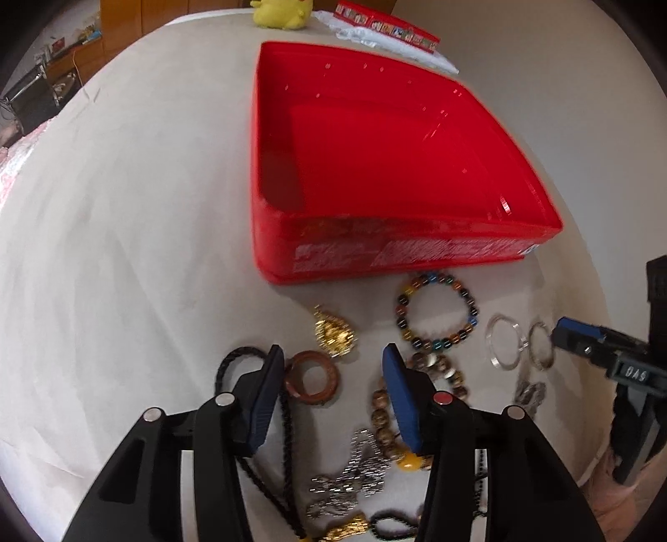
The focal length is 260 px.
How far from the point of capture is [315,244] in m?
0.100

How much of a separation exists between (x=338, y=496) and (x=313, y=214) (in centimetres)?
13.5

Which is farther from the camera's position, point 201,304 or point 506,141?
point 506,141

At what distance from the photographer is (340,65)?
195 millimetres

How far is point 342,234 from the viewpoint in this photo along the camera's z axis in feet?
0.318

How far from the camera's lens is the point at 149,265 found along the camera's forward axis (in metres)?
0.121

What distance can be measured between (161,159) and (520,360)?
1.076 feet

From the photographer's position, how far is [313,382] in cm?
12.3

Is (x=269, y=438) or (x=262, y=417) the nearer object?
(x=262, y=417)

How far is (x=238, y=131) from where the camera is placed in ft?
0.577

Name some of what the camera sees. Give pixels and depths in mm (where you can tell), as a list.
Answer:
- gold charm (335,335): 135 mm
- black cord (234,362)
- red box (387,25)
- brown ring pendant (312,377)
- silver chain (354,471)
- coloured bead bracelet (438,311)

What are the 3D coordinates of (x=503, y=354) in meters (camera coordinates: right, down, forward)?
(0.129, 0.053, 0.159)

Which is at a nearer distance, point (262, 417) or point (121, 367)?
point (262, 417)

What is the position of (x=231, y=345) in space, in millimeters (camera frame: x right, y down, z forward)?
(-52, 31, 120)

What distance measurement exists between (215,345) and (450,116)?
1.169 ft

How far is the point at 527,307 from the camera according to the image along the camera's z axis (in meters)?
0.185

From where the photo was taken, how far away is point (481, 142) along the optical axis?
8.88 inches

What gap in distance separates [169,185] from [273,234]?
0.389 feet
